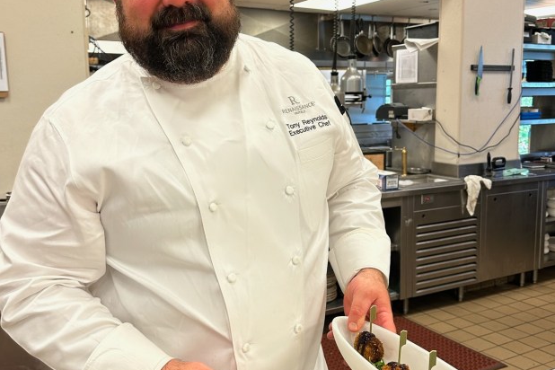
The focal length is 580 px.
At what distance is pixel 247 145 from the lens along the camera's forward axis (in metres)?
1.28

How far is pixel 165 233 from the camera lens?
1.19 m

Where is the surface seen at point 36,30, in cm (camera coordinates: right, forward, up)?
(-124, 296, 80)

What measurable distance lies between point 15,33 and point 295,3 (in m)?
3.98

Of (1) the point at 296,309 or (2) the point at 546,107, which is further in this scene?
(2) the point at 546,107

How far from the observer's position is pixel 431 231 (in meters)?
4.22

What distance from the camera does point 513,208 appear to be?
15.2 feet

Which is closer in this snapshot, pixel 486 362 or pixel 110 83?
pixel 110 83

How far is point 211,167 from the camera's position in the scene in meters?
1.23

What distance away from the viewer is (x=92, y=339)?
3.52 ft

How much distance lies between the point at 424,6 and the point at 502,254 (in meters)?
3.29

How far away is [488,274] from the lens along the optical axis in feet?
14.9

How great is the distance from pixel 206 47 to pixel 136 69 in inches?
7.5

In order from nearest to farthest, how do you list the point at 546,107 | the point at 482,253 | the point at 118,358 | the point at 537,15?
1. the point at 118,358
2. the point at 482,253
3. the point at 546,107
4. the point at 537,15

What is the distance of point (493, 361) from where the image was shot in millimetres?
3446

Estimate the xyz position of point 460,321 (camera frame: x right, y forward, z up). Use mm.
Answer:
(1301, 4123, -968)

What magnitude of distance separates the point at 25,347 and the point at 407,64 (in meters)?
4.39

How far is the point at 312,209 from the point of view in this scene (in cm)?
138

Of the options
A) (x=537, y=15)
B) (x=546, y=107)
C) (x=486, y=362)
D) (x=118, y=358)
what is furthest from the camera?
(x=537, y=15)

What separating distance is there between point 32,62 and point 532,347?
3.39 m

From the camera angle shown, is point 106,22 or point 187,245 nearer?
point 187,245

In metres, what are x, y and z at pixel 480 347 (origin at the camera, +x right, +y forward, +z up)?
(1.29, 3.67, -1.03)

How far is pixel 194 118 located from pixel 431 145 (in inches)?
150
